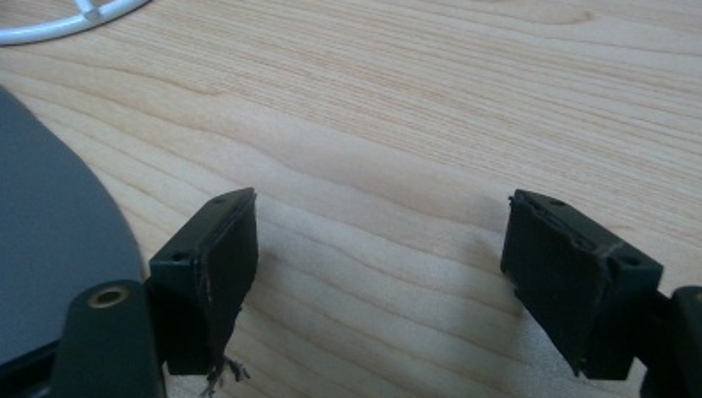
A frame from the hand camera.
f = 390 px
(1) So is the surface at x=518, y=324 further from the camera than 19 centimetres, would you say? Yes or no?
Solution: No
(2) So is the surface at x=625, y=336 further from the camera than 15 centimetres, would you say? Yes or no?
Solution: No
(3) So is the surface at x=628, y=66 further from the camera than 7 centimetres, would you say? Yes or no?
Solution: Yes
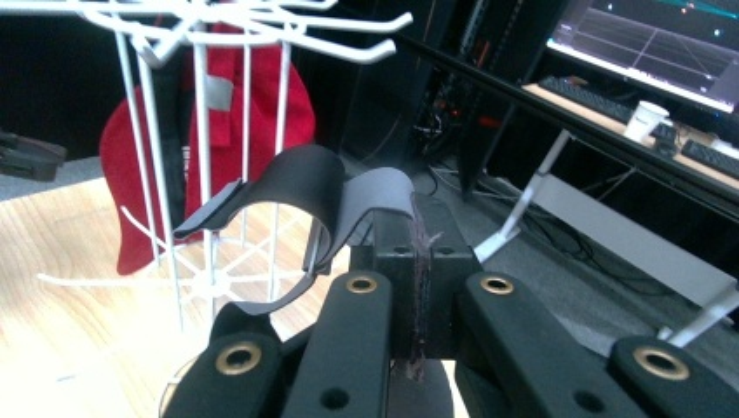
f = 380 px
(4) So is the surface at x=579, y=333 further from the camera than 70 centimetres, would you say? Yes or no?
Solution: Yes
(5) So is the surface at x=25, y=385 further from the camera than 70 centimetres, would you say? Yes or no?
Solution: No
(6) So is the surface at x=32, y=262 further from the camera than 70 centimetres, would you say? Yes or no?
Solution: No
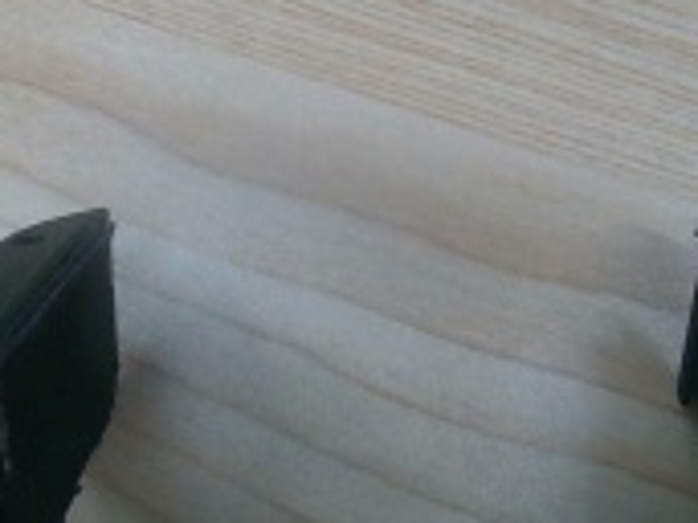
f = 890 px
(7) So is the surface at x=148, y=149 further from the camera than 30 centimetres, would you say? Yes or no?
Solution: No
(8) So is the surface at x=406, y=271 further from the camera than 5 centimetres, would you say? Yes or no?
Solution: Yes
(9) So is the surface at x=112, y=189 further from the camera than 9 centimetres, would you say? Yes or no?
Solution: Yes
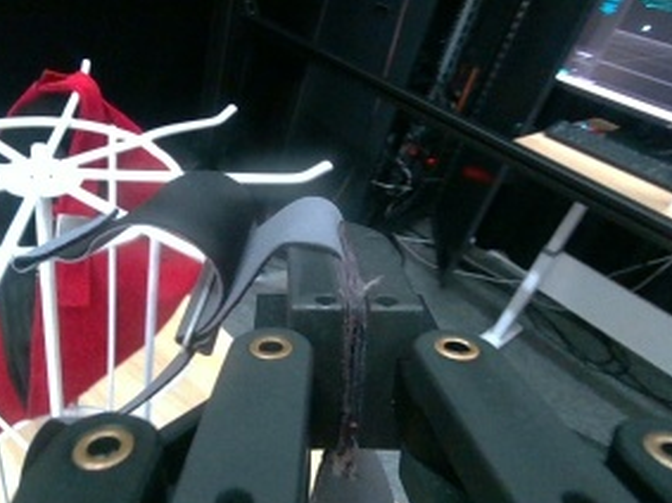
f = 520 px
(10) So is the surface at x=376, y=105 further from the camera than 220 centimetres, would you say? Yes or no?
Solution: No
(11) So is the surface at x=317, y=126 further from the camera than 70 centimetres, would you say? Yes or no?
Solution: Yes
(12) So is the surface at x=521, y=48 further from the camera than 100 centimetres, would you say? Yes or no?
Solution: Yes
